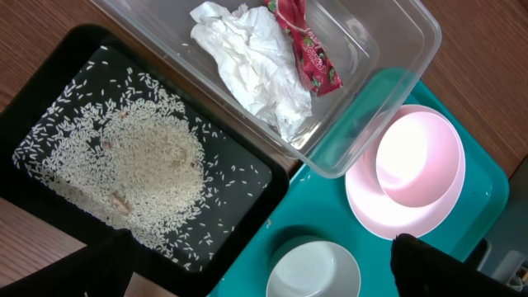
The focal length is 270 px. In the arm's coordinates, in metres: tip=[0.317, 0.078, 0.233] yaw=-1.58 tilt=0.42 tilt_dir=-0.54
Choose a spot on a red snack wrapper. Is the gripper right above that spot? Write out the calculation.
Red snack wrapper: pixel (319, 78)
Where the gripper would land: (220, 158)
Offset right in the image ≈ 0.102 m
Offset up in the image ≈ 0.091 m
Image right, in the arm's axes = (cos(yaw), sin(yaw)) = (cos(-1.58), sin(-1.58)) = (-0.009, -1.000)
Image up, in the arm's axes = (-sin(yaw), cos(yaw)) = (1.000, -0.009)
Move = offset right * image right + offset up * image up = 0.102 * (-0.009, -1.000) + 0.091 * (1.000, -0.009) = (0.090, -0.103) m
Goal = tip + move = (0.317, 0.078) + (0.090, -0.103) = (0.407, -0.025) m
Length of the move = sqrt(0.090^2 + (-0.103)^2) = 0.137 m
Lined up (within 0.02 m)? 0.137 >= 0.02, so no
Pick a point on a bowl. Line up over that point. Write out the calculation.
Bowl: pixel (316, 268)
Where the gripper would land: (220, 158)
Offset right in the image ≈ 0.127 m
Offset up in the image ≈ -0.154 m
Image right, in the arm's axes = (cos(yaw), sin(yaw)) = (cos(-1.58), sin(-1.58)) = (-0.009, -1.000)
Image up, in the arm's axes = (-sin(yaw), cos(yaw)) = (1.000, -0.009)
Move = offset right * image right + offset up * image up = 0.127 * (-0.009, -1.000) + (-0.154) * (1.000, -0.009) = (-0.155, -0.126) m
Goal = tip + move = (0.317, 0.078) + (-0.155, -0.126) = (0.162, -0.048) m
Length of the move = sqrt((-0.155)^2 + (-0.126)^2) = 0.200 m
Lined up to begin with (within 0.02 m)? 0.200 >= 0.02, so no
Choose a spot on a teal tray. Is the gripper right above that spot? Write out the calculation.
Teal tray: pixel (312, 211)
Where the gripper would land: (220, 158)
Offset right in the image ≈ 0.121 m
Offset up in the image ≈ -0.075 m
Image right, in the arm's axes = (cos(yaw), sin(yaw)) = (cos(-1.58), sin(-1.58)) = (-0.009, -1.000)
Image up, in the arm's axes = (-sin(yaw), cos(yaw)) = (1.000, -0.009)
Move = offset right * image right + offset up * image up = 0.121 * (-0.009, -1.000) + (-0.075) * (1.000, -0.009) = (-0.076, -0.120) m
Goal = tip + move = (0.317, 0.078) + (-0.076, -0.120) = (0.241, -0.042) m
Length of the move = sqrt((-0.076)^2 + (-0.120)^2) = 0.142 m
Lined up (within 0.02 m)? 0.142 >= 0.02, so no
